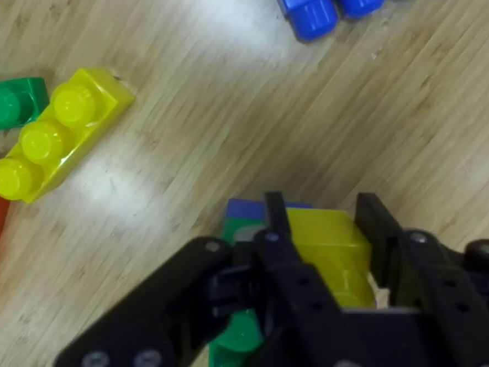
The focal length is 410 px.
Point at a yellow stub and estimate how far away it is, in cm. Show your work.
Location: (90, 99)
Endpoints: (3, 197), (112, 75)
Span in pixels = √((112 - 3)² + (197 - 75)²) = 164 px
Physical span ≈ 10.1 cm
Depth = focal length · physical span / span in pixels = 410 · 10.1 / 164 = 25.2 cm
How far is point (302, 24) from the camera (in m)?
0.250
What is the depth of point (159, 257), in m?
0.316
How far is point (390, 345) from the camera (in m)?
0.085
